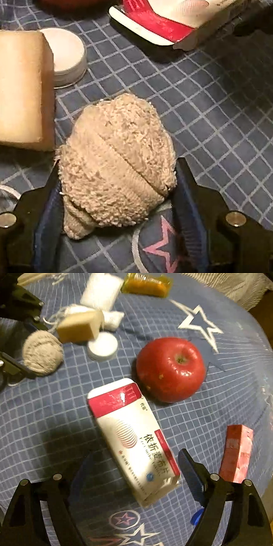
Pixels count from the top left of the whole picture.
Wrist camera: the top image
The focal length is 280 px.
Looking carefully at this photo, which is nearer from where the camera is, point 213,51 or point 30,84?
point 30,84

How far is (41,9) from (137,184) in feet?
0.473

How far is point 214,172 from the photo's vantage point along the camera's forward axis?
13.8 centimetres

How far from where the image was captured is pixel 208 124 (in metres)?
0.150

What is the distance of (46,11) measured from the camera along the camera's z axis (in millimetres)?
168

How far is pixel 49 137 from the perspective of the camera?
0.373 feet

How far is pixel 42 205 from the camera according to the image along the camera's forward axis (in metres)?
0.086

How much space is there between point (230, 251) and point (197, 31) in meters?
0.141

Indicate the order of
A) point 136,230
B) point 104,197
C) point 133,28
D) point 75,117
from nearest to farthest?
point 104,197
point 136,230
point 75,117
point 133,28

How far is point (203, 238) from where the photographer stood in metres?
0.073

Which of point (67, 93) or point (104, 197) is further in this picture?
point (67, 93)

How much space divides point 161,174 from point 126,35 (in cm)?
10.4

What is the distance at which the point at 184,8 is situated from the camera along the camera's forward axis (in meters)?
0.177

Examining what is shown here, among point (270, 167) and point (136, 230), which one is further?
point (270, 167)

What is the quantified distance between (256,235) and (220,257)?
1.2 cm

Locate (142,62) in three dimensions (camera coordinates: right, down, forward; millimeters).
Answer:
(3, -44, 161)

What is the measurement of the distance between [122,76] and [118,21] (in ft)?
0.134

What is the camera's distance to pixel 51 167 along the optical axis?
0.120 m

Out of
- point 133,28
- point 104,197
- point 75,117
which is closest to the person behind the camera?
point 104,197

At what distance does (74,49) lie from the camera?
0.457 feet

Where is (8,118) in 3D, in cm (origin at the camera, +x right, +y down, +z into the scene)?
(-4.8, -0.6, 9.6)

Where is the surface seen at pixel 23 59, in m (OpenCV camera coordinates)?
(-0.045, -0.030, 0.101)

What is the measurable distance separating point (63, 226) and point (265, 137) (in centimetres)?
12.4
